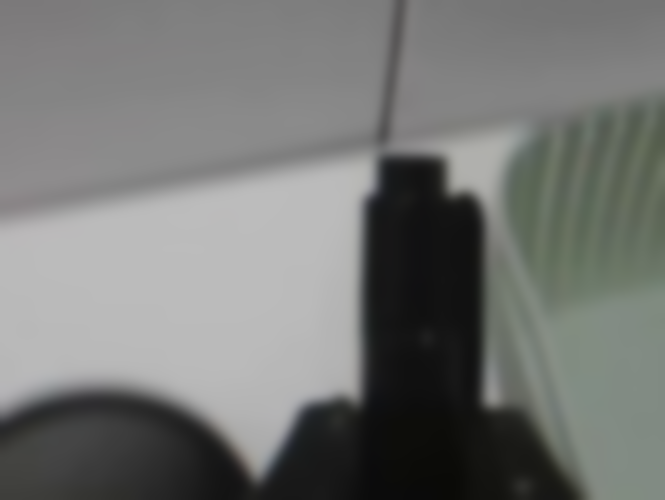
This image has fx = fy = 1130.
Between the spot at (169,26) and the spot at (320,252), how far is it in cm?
10.4cm

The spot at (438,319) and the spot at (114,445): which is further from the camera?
the spot at (114,445)

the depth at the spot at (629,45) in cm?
45.1cm

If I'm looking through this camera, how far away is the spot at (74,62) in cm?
37.8cm

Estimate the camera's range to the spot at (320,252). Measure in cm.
42.7cm

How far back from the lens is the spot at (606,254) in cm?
40.6cm

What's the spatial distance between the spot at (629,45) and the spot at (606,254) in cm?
9.8cm

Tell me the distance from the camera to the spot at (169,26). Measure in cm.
37.6cm

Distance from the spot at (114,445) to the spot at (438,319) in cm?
19.0cm

